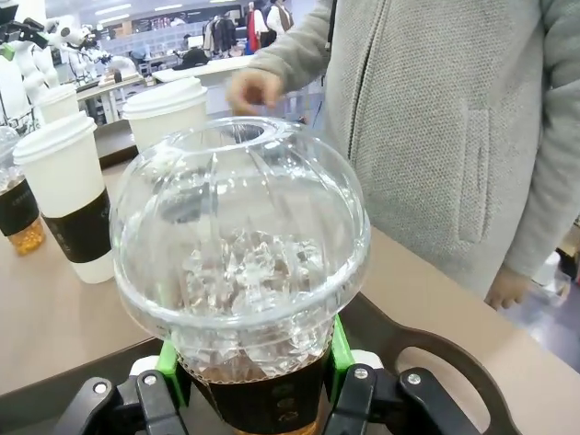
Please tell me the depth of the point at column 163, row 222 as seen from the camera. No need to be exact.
0.08 m.

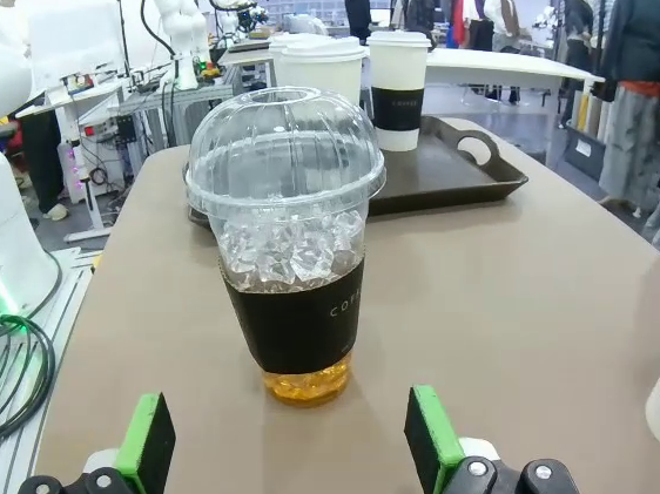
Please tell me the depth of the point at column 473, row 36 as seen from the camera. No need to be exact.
4.68 m.

